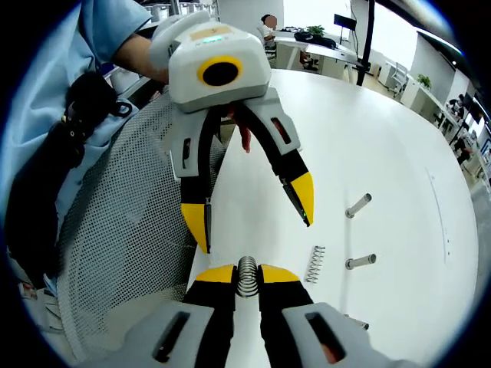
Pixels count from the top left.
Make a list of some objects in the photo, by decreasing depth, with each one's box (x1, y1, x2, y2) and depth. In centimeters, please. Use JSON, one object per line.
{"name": "metal cylinder pin", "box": [345, 193, 372, 219], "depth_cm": 21.2}
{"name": "metal cylinder pin", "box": [345, 254, 377, 270], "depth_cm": 17.4}

